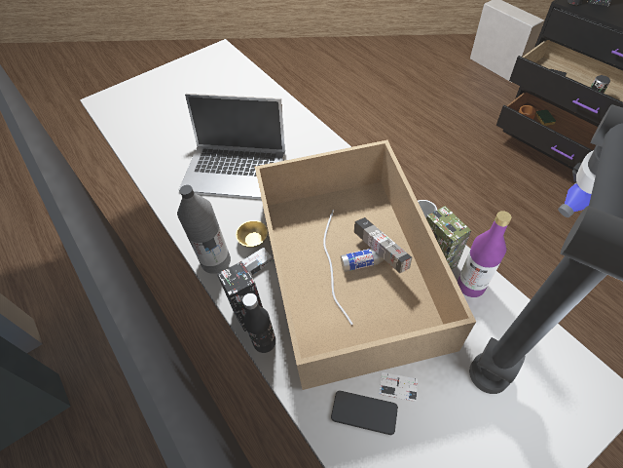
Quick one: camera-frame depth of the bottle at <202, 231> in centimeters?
The estimated depth of the bottle at <202, 231> from the camera is 112 cm.
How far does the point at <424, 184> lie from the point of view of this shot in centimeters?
From the viewpoint of this photo, the point at <424, 184> is 257 cm away.
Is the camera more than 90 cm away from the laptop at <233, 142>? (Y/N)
Y
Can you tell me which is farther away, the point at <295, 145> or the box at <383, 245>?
Comparing the box at <383, 245> and the point at <295, 145>, the more distant object is the point at <295, 145>.
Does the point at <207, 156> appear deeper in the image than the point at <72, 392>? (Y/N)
N
